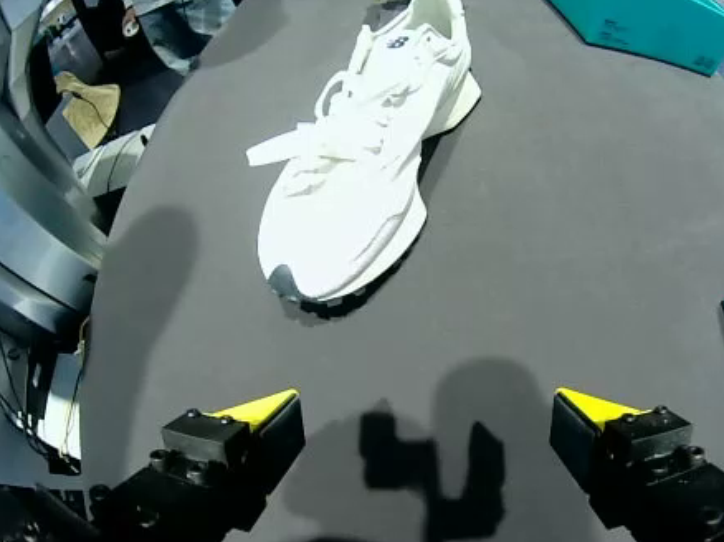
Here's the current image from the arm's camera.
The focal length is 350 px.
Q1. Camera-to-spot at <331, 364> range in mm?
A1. 230

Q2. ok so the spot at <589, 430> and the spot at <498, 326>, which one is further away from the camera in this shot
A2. spot at <498, 326>

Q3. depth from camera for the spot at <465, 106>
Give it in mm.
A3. 293

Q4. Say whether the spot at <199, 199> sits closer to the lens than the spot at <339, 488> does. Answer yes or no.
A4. No.

